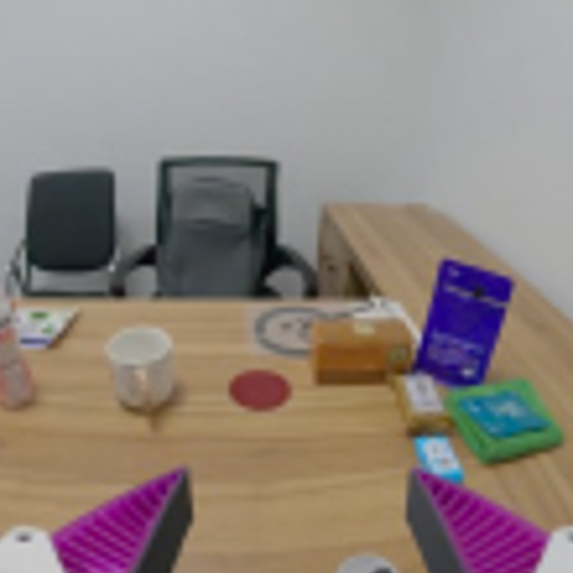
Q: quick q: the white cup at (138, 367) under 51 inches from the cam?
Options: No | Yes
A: Yes
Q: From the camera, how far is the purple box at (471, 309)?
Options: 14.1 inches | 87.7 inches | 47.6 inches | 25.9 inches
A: 25.9 inches
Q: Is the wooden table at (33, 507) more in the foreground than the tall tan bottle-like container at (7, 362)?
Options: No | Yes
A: Yes
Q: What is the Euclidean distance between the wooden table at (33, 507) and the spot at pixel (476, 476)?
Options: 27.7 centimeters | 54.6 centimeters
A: 54.6 centimeters
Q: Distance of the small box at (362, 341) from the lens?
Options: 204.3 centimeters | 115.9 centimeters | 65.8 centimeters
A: 65.8 centimeters
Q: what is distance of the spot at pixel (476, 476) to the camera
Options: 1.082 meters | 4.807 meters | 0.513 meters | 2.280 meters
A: 0.513 meters
